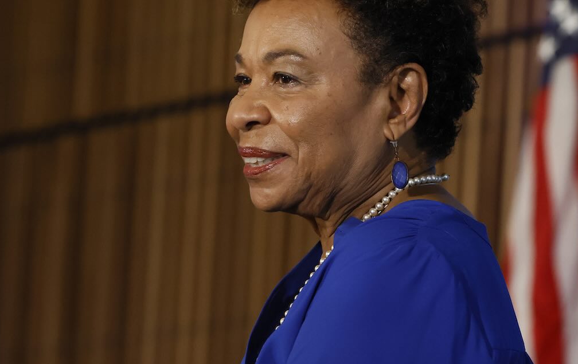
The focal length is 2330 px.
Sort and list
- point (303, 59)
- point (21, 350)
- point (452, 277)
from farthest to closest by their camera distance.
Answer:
point (21, 350), point (303, 59), point (452, 277)

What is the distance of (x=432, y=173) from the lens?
11.8 feet

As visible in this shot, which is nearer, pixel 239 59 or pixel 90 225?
pixel 239 59

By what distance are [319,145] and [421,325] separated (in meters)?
0.78

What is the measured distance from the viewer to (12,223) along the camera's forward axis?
34.6 feet

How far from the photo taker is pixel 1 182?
35.3 feet

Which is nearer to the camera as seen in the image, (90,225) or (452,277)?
(452,277)

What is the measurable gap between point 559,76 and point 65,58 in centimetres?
415

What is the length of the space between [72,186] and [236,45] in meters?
1.34

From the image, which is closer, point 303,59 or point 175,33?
point 303,59

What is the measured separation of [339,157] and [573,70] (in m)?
3.22

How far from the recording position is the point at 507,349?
116 inches

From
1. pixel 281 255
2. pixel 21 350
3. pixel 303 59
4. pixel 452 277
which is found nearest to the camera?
pixel 452 277

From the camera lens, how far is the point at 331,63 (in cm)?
344

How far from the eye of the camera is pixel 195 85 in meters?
9.58

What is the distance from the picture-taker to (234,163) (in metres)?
9.14

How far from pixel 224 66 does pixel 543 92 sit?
2767 millimetres

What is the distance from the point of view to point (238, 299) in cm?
896

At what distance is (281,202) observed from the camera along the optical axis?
11.8 ft

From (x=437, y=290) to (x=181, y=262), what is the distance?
6.51 m

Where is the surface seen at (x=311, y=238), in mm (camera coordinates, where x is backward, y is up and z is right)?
(-8501, -205, 83)

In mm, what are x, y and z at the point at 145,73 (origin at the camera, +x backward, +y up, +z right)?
(-9910, 463, -610)

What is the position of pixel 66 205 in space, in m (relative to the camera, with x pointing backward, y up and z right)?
(-10.23, -0.10, -0.97)
